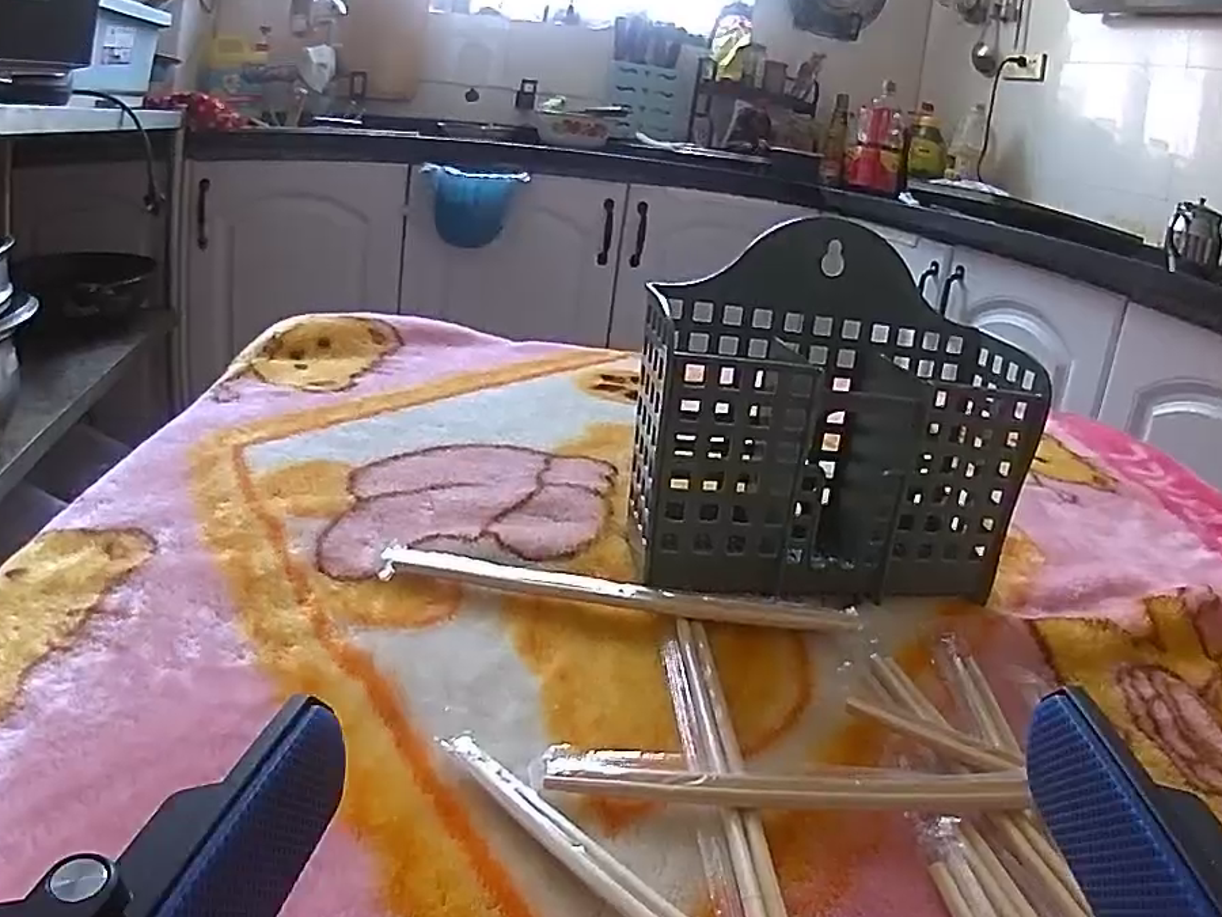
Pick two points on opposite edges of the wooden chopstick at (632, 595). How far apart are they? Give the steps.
Real span ≈ 19.9 cm
Edge pixels: (385, 561), (860, 627)
Span in pixels = √((860 - 385)² + (627 - 561)²) = 480 px
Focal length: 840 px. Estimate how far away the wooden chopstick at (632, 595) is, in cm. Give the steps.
Distance = focal length · real span / span in pixels = 840 · 19.9 / 480 = 34.8 cm
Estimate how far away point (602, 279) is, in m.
1.56
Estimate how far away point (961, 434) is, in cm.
35.2
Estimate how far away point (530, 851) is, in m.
0.21
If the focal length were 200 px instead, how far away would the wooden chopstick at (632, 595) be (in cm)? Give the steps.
Distance = focal length · real span / span in pixels = 200 · 19.9 / 480 = 8.3 cm
